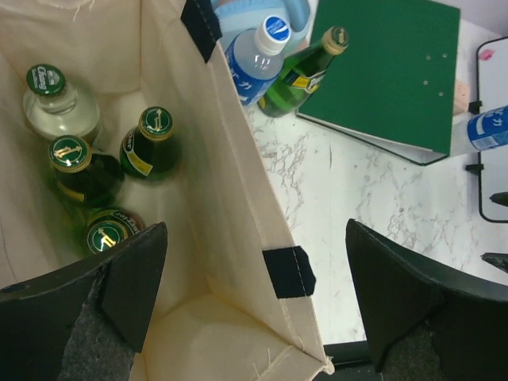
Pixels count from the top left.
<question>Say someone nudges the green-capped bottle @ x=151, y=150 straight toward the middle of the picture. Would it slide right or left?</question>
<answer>right</answer>
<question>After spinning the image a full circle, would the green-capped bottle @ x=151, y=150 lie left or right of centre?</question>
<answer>left</answer>
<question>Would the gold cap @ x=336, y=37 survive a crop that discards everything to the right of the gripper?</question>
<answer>no</answer>
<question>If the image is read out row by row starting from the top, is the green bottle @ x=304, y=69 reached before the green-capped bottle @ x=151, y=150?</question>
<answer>yes</answer>
